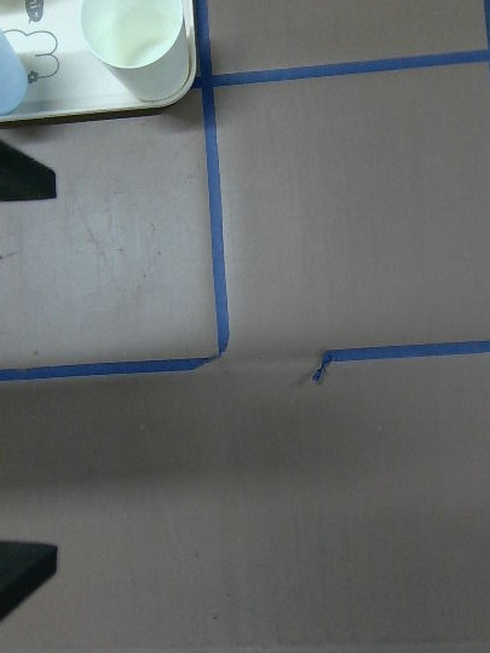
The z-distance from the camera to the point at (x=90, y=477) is 47.6 centimeters.
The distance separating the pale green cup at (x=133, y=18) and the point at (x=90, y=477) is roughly 38.9 centimeters.
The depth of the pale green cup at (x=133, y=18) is 47.5 centimeters.
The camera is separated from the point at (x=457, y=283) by 45.8 centimeters.
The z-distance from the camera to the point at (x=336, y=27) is 47.2 centimeters.
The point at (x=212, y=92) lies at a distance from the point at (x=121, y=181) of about 10.8 centimeters.
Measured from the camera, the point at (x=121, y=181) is 48.2 centimeters away.
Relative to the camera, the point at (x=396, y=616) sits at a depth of 45.3 centimeters.
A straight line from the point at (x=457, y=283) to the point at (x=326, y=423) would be 15.7 centimeters long.
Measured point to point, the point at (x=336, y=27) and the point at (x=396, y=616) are 49.0 centimeters apart.
